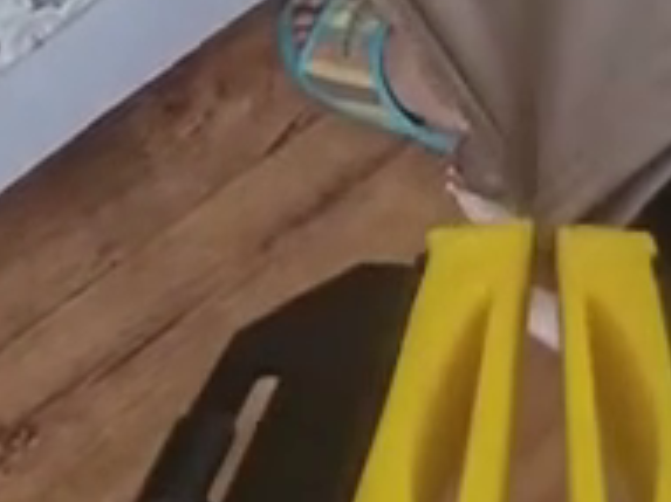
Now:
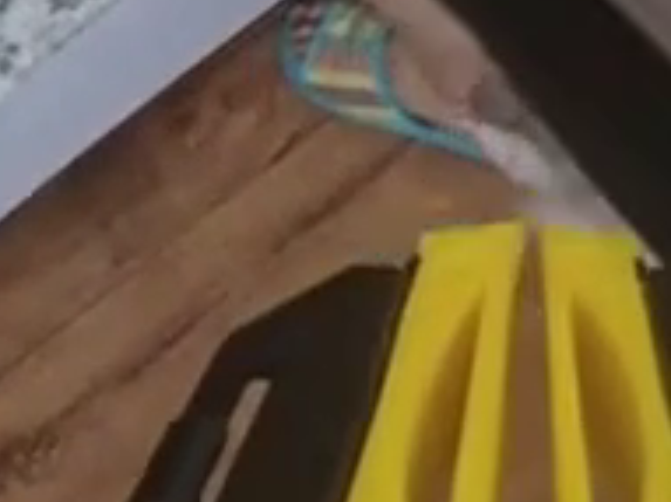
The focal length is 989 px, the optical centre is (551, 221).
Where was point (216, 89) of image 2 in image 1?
[211, 76]
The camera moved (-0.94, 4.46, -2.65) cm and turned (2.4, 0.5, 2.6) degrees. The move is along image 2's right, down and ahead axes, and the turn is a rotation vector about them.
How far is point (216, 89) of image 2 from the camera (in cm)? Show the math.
In image 1: (211, 76)
Lens distortion: too large to triangulate
Estimated depth ≈ 91.9 cm
